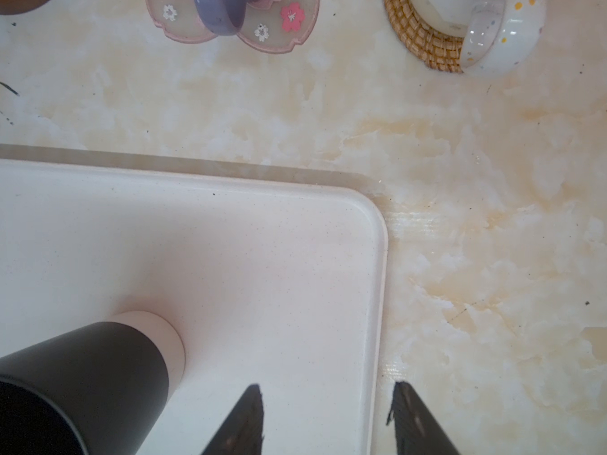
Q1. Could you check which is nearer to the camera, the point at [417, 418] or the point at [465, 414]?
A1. the point at [417, 418]

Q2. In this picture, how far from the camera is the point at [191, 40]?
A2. 22.0 centimetres

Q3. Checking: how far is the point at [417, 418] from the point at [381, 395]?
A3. 16.7 centimetres

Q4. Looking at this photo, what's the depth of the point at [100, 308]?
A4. 23.4 centimetres

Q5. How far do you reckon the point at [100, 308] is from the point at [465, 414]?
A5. 28.4 centimetres

